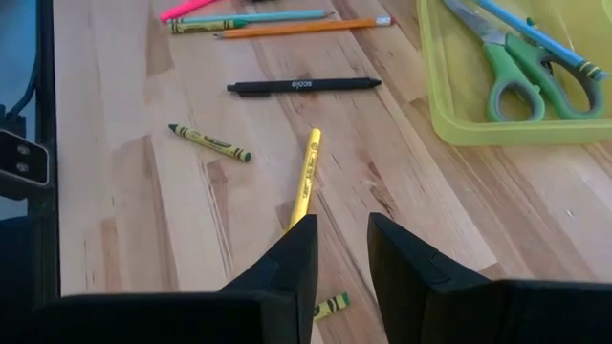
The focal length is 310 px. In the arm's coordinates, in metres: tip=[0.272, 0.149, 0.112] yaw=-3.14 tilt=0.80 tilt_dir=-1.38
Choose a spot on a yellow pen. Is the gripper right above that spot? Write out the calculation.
Yellow pen: at (306, 177)
Where the gripper would land: (359, 270)
Error right in the image ≈ -0.037 m
Error up in the image ≈ 0.070 m
Image right, in the arm's axes = (cos(yaw), sin(yaw)) = (cos(-3.14), sin(-3.14)) = (-1.000, -0.002)
Image up, in the arm's axes = (-sin(yaw), cos(yaw)) = (0.002, -1.000)
Move = error right * image right + error up * image up = -0.037 * (-1.000, -0.002) + 0.070 * (0.002, -1.000) = (0.037, -0.070) m
New position = tip + move = (0.272, 0.149) + (0.037, -0.070) = (0.309, 0.079) m
Distance to move = sqrt(0.037^2 + (-0.070)^2) = 0.079 m
Lined up (within 0.02 m)? 0.079 >= 0.02, so no
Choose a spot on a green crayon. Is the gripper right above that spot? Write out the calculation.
Green crayon: at (211, 141)
Where the gripper would land: (359, 270)
Error right in the image ≈ -0.122 m
Error up in the image ≈ 0.110 m
Image right, in the arm's axes = (cos(yaw), sin(yaw)) = (cos(-3.14), sin(-3.14)) = (-1.000, -0.002)
Image up, in the arm's axes = (-sin(yaw), cos(yaw)) = (0.002, -1.000)
Move = error right * image right + error up * image up = -0.122 * (-1.000, -0.002) + 0.110 * (0.002, -1.000) = (0.122, -0.110) m
New position = tip + move = (0.272, 0.149) + (0.122, -0.110) = (0.394, 0.039) m
Distance to move = sqrt(0.122^2 + (-0.110)^2) = 0.164 m
Lined up (within 0.02 m)? 0.164 >= 0.02, so no
